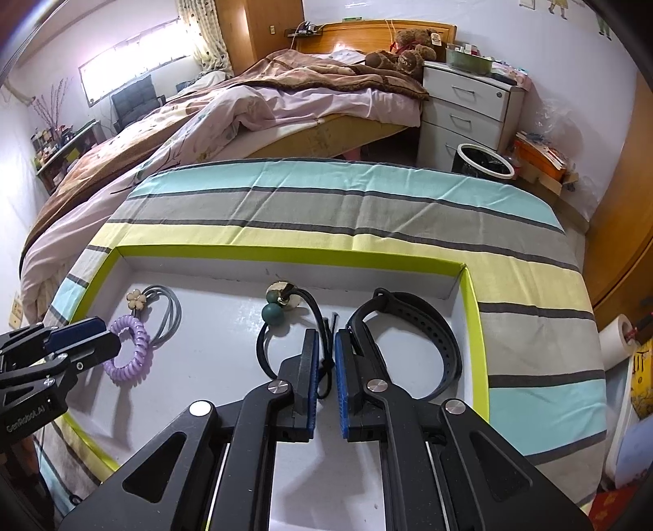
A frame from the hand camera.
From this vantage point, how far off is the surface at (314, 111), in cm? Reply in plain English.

71 cm or so.

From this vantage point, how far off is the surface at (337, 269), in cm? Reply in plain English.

15 cm or so.

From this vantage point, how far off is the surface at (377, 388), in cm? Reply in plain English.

7 cm or so.

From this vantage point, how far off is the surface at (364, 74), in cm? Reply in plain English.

87 cm or so.

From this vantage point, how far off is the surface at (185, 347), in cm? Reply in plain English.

14 cm or so.

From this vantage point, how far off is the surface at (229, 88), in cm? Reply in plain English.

56 cm or so.

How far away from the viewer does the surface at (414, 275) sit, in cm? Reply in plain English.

Its depth is about 14 cm.

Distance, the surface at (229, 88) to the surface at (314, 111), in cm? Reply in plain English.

approx 29 cm

